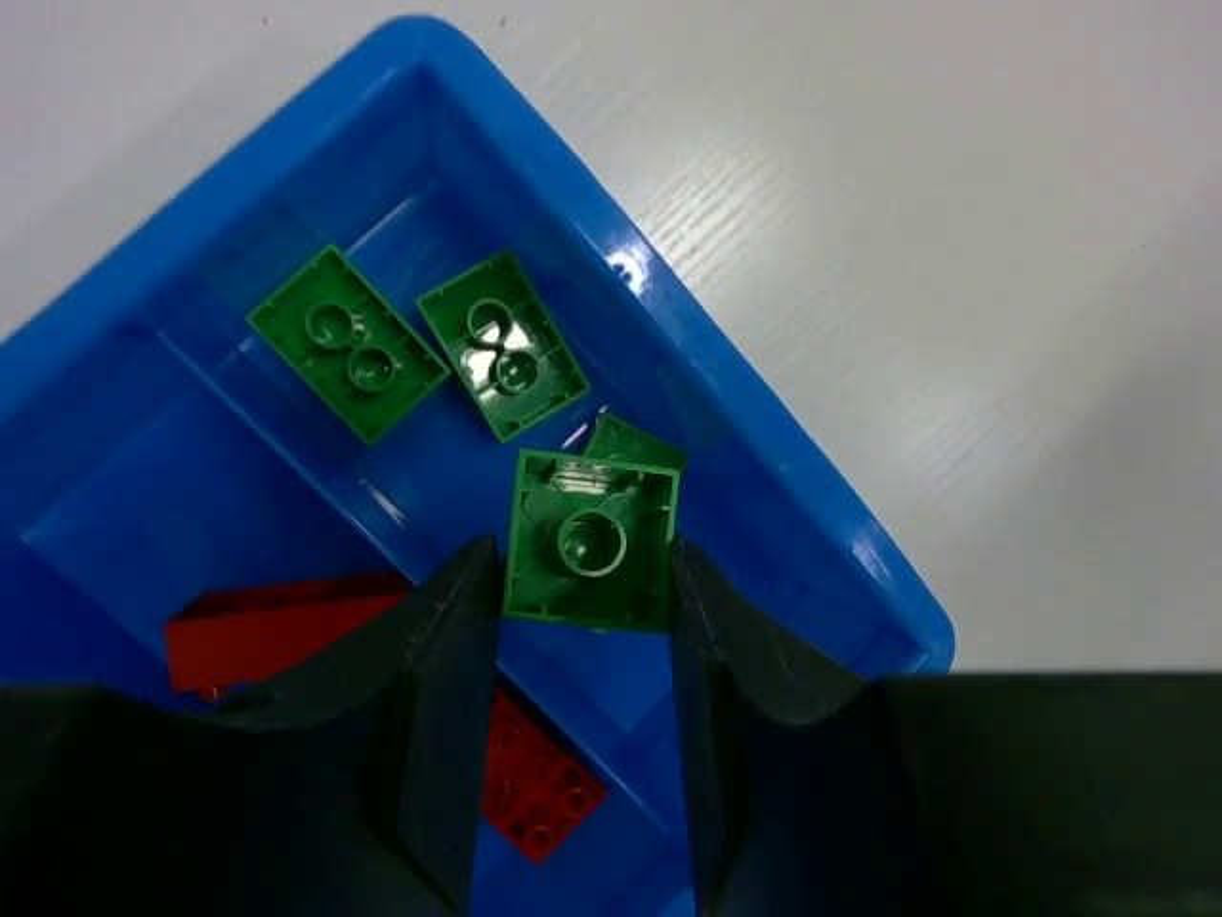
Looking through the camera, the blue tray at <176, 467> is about 0.219 m away.
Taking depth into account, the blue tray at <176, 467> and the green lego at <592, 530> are 0.146 m apart.
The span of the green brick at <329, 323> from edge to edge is 0.031 m.
